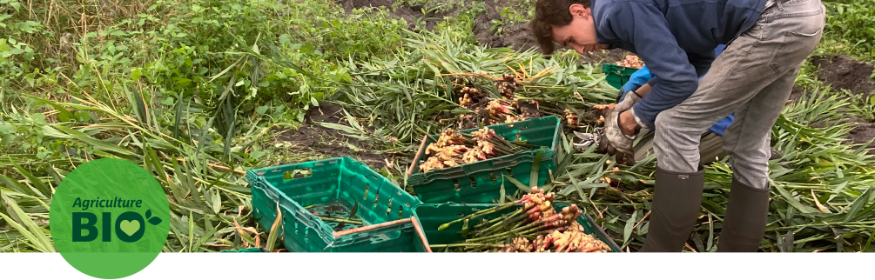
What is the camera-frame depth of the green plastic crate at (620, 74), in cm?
381.6
